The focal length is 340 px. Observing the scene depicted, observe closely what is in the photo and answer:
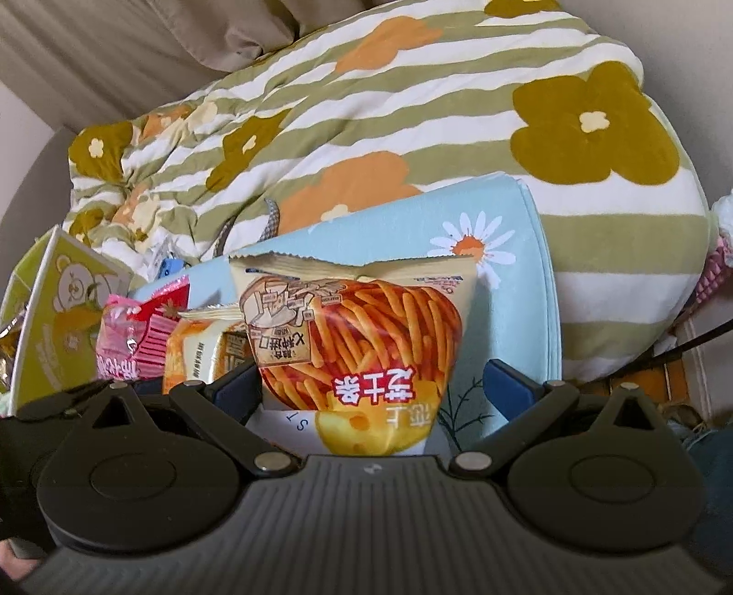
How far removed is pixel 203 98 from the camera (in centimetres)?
102.0

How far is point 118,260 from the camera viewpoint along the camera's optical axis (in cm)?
67.0

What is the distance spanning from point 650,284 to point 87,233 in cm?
140.1

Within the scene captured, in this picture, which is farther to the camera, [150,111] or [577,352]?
[150,111]

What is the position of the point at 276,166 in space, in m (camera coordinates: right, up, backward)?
(-0.178, 0.219, -0.592)

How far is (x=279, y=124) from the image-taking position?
2.189 ft

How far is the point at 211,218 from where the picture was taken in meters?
0.627

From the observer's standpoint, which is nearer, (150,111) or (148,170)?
(148,170)

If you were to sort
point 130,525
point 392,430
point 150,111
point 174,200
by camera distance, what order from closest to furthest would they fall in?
point 130,525 → point 392,430 → point 174,200 → point 150,111

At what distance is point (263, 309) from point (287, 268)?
1.8 cm

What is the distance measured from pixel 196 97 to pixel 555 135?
1255 millimetres

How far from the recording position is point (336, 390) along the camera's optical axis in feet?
0.359

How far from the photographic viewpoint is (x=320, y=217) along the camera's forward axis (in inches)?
19.81

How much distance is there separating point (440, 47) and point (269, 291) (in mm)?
705

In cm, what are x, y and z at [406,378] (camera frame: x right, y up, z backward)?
(1.1, -3.1, -10.9)

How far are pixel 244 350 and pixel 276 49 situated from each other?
121.3 centimetres

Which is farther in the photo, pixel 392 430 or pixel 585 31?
pixel 585 31

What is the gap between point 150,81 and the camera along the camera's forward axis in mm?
1045

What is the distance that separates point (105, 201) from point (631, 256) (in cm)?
142.6

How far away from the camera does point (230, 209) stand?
60.7cm

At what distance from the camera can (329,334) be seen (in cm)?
11.5

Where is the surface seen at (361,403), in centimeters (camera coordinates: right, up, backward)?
(-0.3, -3.9, -10.7)

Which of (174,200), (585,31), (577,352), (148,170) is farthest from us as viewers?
(148,170)
